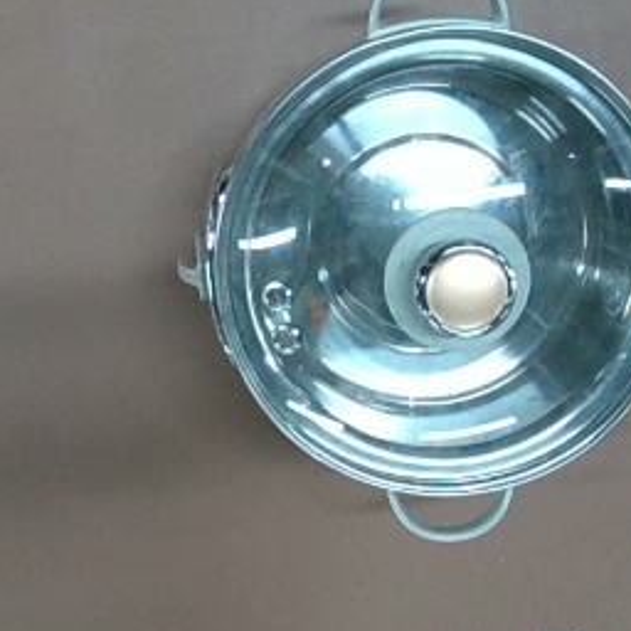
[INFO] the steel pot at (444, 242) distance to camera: 44.6 centimetres.
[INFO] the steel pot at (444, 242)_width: 24.4 centimetres.
